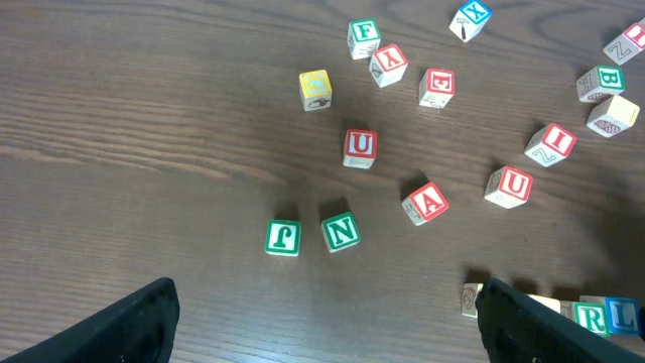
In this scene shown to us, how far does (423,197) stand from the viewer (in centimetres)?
31.8

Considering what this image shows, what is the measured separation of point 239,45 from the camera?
0.396 meters

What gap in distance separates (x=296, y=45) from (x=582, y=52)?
0.365m

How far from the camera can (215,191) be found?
0.342m

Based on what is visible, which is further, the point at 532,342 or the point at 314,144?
the point at 314,144

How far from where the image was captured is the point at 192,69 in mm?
384

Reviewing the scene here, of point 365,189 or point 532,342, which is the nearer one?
point 532,342

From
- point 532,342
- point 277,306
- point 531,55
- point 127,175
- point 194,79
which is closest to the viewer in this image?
point 532,342

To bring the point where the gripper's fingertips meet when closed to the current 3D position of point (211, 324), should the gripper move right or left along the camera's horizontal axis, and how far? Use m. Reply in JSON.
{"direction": "left", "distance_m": 0.105}

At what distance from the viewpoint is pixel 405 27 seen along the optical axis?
41.5 centimetres

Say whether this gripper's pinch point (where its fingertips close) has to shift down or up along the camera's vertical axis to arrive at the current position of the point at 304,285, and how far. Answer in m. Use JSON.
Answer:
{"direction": "down", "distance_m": 0.067}

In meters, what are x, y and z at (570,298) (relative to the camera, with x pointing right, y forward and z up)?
(0.248, 0.326, -0.118)

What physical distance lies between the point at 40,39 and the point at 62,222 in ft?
0.759

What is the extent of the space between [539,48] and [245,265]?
0.444 meters

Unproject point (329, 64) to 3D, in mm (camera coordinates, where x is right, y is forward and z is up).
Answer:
(5, 394, 142)

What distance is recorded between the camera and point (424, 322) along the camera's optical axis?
31.3cm

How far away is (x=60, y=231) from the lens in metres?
0.322

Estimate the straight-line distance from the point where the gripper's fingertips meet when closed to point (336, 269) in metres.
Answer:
0.235

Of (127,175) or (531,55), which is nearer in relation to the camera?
(127,175)

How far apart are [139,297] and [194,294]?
10.10 inches

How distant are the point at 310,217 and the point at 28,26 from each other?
412 mm

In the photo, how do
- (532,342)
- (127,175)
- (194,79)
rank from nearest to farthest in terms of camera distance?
(532,342) < (127,175) < (194,79)

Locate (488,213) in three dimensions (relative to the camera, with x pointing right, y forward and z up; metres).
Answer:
(0.175, 0.348, -0.033)

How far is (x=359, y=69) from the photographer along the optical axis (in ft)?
1.290

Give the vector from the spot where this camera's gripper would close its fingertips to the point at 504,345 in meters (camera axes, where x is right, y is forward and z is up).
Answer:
(0.045, -0.016, -0.006)

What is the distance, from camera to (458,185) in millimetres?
356

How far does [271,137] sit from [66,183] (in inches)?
8.57
